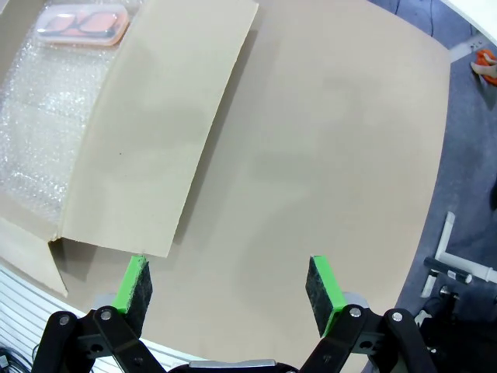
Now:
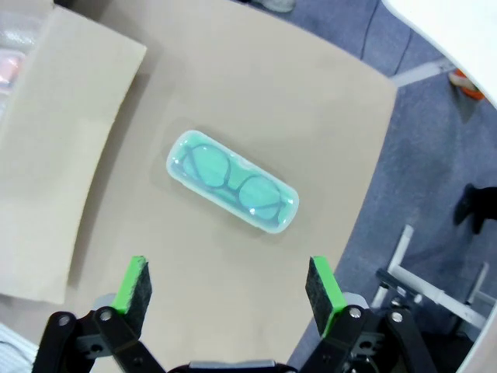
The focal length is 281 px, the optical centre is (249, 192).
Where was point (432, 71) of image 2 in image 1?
[464, 52]
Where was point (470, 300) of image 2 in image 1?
out of view
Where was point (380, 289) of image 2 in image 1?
[429, 278]
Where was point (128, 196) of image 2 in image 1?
[245, 137]
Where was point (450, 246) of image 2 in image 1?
[489, 232]
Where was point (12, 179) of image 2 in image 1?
[131, 106]
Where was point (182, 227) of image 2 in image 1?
[300, 165]
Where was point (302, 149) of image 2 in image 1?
[392, 97]
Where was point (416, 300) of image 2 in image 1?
[467, 280]
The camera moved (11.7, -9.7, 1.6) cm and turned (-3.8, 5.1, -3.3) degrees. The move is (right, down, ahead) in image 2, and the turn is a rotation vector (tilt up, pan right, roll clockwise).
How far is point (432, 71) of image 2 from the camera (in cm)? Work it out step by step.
Same point in image 1: (464, 52)
Lens distortion: too large to triangulate
Depth ≈ 59.4 cm
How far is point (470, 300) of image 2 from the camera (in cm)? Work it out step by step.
Same point in image 1: out of view, so can't triangulate
Depth ≈ 151.6 cm
